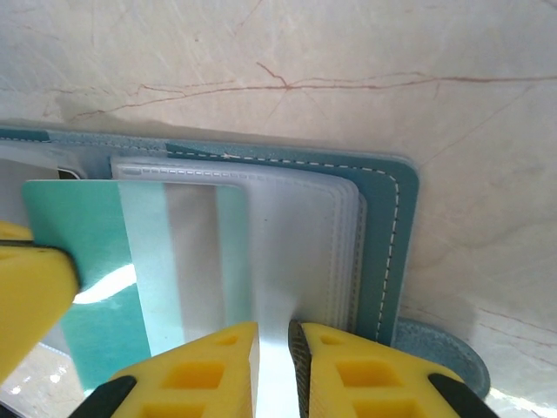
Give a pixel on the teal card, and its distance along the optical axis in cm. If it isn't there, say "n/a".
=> 87,252, 9.9 cm
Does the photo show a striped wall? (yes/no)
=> no
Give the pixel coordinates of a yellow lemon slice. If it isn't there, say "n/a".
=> n/a
